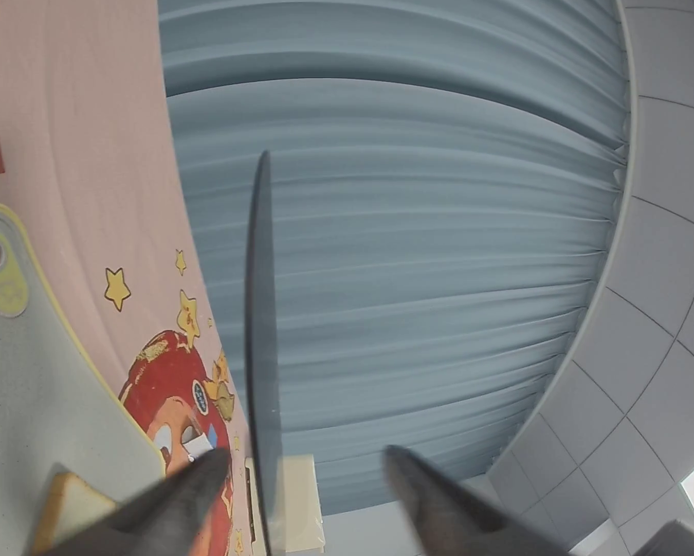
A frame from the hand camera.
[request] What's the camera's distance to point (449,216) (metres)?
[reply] 1.078 metres
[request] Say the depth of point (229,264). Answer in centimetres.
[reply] 90.8 centimetres
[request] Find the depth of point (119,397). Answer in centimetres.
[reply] 14.6 centimetres
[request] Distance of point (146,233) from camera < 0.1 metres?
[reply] No
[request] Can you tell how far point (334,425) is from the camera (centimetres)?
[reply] 141.2 centimetres
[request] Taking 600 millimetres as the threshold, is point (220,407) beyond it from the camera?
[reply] No
